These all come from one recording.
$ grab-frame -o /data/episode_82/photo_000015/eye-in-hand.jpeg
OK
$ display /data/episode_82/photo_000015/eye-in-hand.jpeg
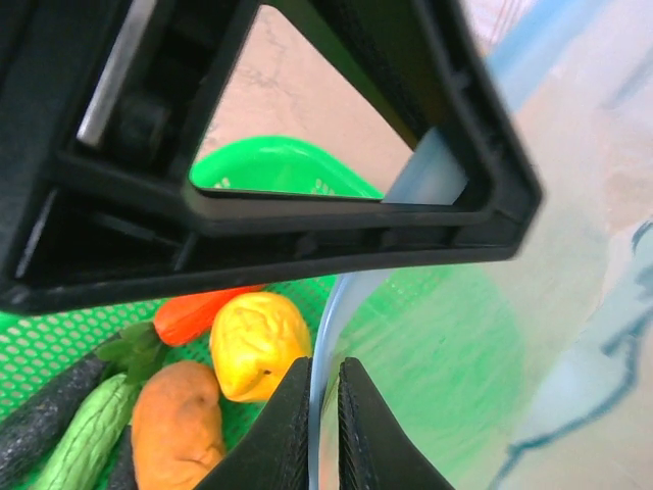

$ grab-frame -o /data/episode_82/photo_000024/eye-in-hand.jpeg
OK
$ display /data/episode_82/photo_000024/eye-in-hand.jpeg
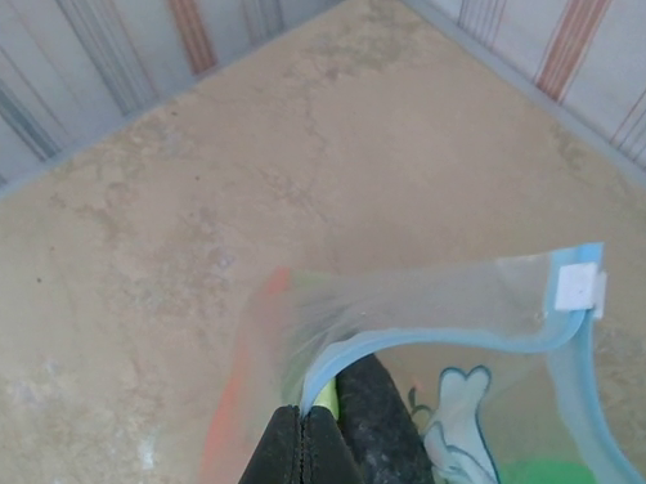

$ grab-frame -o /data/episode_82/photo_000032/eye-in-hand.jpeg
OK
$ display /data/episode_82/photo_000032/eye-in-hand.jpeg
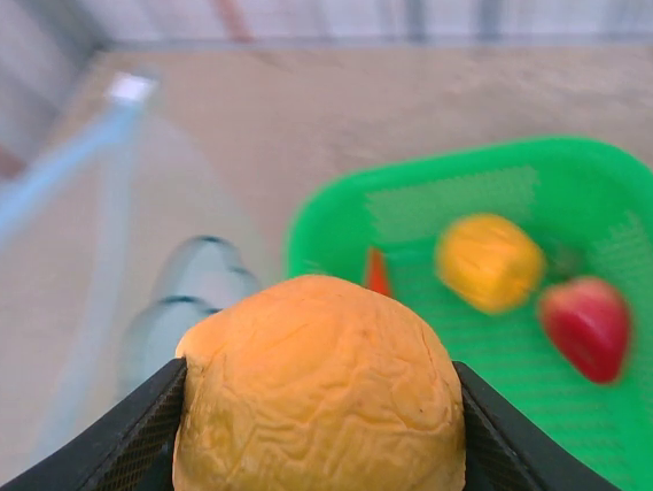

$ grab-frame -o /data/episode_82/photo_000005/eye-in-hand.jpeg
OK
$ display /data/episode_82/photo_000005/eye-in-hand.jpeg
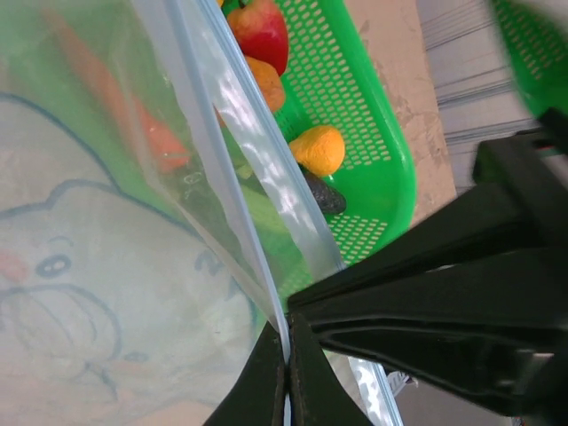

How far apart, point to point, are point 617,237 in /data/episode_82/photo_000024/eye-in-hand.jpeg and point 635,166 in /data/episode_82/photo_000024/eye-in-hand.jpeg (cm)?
9.3
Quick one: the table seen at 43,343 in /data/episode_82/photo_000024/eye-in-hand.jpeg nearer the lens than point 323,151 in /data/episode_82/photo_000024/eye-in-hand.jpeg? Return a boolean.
True
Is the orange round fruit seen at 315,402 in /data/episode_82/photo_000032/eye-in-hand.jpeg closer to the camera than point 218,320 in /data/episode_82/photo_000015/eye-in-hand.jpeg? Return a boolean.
True
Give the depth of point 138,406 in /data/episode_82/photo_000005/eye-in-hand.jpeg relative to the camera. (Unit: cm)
31.9
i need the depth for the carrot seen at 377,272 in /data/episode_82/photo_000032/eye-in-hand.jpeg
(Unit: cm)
41.1
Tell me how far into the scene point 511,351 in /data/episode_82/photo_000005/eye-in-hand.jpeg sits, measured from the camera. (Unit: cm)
9.9
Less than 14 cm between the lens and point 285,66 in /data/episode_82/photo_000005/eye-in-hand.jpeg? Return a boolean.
False
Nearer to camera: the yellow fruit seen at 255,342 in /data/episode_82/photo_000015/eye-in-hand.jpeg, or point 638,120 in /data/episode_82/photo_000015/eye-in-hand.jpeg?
yellow fruit seen at 255,342 in /data/episode_82/photo_000015/eye-in-hand.jpeg
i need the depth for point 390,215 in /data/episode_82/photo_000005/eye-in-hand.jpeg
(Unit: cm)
38.9
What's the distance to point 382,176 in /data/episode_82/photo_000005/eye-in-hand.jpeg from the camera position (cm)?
40.5
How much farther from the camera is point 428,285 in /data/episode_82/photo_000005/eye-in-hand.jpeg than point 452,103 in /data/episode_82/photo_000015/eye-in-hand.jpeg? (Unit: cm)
3.5
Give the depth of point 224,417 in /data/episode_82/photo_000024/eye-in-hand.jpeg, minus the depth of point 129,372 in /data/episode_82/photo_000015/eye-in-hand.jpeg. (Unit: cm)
11.5
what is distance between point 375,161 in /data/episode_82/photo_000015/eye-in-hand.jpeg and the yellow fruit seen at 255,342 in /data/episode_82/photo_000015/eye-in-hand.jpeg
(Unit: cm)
25.0
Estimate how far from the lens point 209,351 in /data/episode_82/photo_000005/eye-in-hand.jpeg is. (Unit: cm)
35.8
